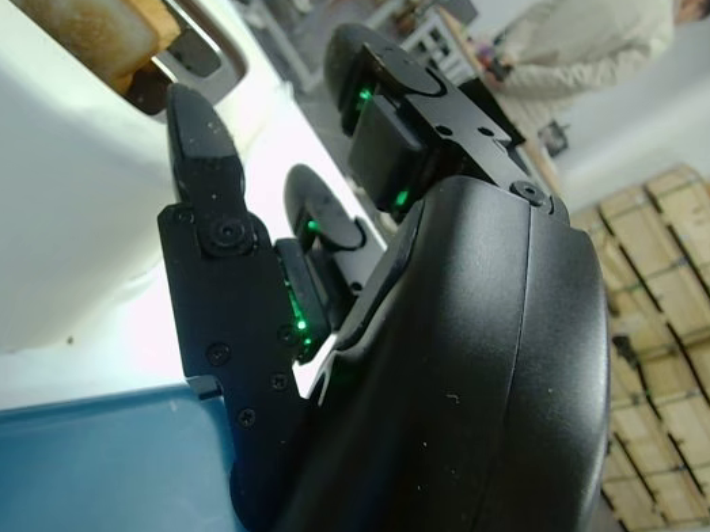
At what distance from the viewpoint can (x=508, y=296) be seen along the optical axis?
0.066m

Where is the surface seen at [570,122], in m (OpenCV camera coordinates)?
(1.809, -1.205, 3.627)

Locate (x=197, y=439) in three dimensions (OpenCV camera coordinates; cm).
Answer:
(-10.1, 11.1, 25.3)

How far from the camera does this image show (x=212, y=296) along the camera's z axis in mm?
74

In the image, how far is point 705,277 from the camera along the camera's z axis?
9.900 feet

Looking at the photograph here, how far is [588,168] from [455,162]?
400.3 centimetres

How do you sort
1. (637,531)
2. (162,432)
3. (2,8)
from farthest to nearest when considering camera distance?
(637,531), (162,432), (2,8)

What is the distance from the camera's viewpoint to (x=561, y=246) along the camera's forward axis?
76mm

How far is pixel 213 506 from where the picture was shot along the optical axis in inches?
9.56

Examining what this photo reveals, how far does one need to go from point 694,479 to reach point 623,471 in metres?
0.431

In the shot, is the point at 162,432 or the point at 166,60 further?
the point at 162,432

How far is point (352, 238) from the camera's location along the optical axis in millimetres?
115

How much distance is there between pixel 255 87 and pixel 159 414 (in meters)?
0.196

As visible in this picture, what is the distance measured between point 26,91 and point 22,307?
112mm

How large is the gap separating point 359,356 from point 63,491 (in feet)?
0.695

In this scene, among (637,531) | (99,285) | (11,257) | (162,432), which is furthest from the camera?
(637,531)

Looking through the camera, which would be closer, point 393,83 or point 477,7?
point 393,83

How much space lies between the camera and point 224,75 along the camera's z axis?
0.169 m

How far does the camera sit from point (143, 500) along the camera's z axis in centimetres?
21.4

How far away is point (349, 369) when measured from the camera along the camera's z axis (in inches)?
2.53

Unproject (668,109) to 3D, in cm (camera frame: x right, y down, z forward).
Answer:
(233.9, -117.2, 325.1)

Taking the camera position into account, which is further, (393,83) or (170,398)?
(170,398)

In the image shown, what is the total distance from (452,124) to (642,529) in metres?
4.266
